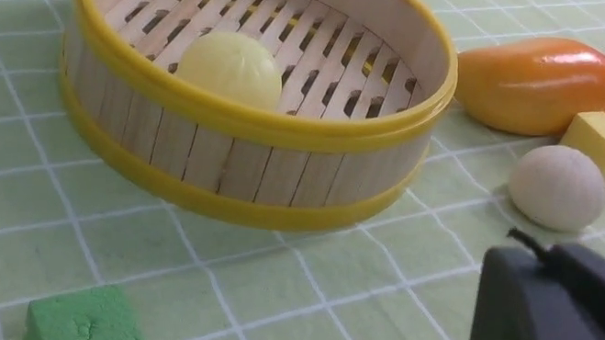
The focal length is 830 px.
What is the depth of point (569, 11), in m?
0.75
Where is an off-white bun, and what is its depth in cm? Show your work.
Location: (557, 180)
Endpoints: (540, 225), (578, 151)
Size in the image = sqrt((578 - 540)^2 + (225 - 151)^2) = 83 px
Actual size ≈ 4.7 cm
Distance = focal length * actual size / size in the image = 830 * 4.7 / 83 = 47.0 cm
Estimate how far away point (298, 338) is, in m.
0.36
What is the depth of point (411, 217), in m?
0.45
